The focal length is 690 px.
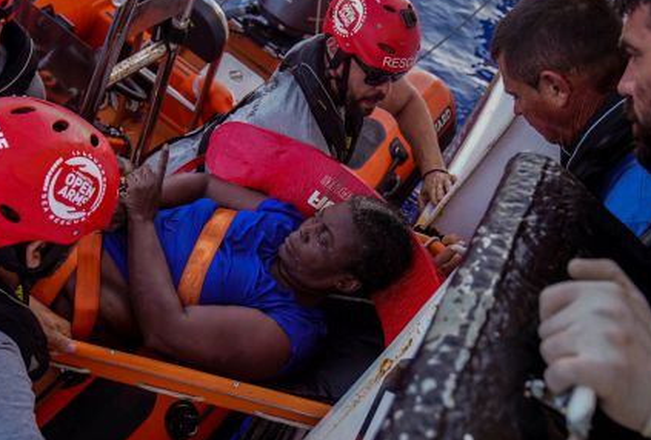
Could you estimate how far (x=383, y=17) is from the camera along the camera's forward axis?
3.21 metres

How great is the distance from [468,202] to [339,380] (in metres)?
1.64

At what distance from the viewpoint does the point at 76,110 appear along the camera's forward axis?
3436 mm

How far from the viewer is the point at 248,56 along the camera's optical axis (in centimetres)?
575

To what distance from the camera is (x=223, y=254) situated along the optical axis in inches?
106

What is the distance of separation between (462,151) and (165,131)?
2.17 meters

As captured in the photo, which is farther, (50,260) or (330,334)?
(330,334)

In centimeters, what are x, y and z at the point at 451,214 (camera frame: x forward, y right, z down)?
(391, 70, -3)

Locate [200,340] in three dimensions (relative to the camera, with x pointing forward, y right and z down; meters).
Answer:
(2.39, -0.44, 0.42)

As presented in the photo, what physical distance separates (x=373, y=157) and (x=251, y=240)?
1955 mm

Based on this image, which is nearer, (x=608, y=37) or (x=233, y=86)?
(x=608, y=37)

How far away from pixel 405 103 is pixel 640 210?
2692mm

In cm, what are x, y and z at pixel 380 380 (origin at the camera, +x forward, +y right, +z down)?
(158, 12, 36)

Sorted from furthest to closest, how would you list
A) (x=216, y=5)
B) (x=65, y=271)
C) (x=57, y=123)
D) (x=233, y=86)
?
(x=233, y=86)
(x=216, y=5)
(x=65, y=271)
(x=57, y=123)

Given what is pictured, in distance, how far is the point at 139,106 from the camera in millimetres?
4912

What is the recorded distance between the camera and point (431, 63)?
898 centimetres

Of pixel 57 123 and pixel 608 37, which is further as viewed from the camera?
pixel 608 37

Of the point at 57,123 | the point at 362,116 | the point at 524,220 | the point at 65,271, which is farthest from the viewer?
the point at 362,116

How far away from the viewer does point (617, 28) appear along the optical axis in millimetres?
2476

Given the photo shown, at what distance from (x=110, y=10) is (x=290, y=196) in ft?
9.59

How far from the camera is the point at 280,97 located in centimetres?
325

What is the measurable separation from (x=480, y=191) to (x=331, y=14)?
1.32 metres

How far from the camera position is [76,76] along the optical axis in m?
3.52
